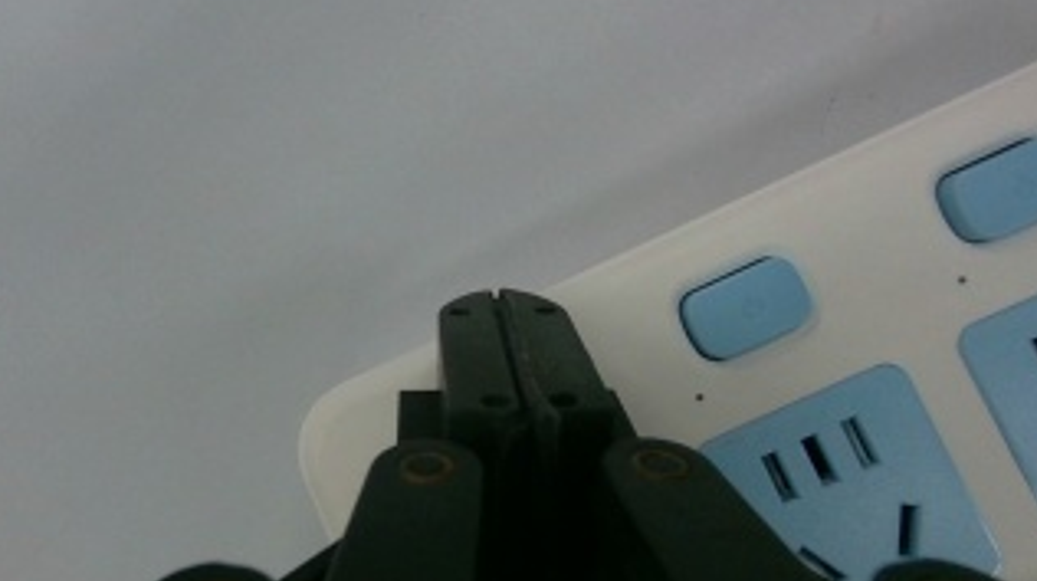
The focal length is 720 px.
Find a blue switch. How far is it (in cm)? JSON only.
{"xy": [1002, 195], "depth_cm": 10.4}
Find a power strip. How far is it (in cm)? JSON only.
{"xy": [900, 293], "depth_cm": 10.6}
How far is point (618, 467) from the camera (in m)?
0.071
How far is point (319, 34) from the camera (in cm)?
15.1
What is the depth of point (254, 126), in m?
0.152
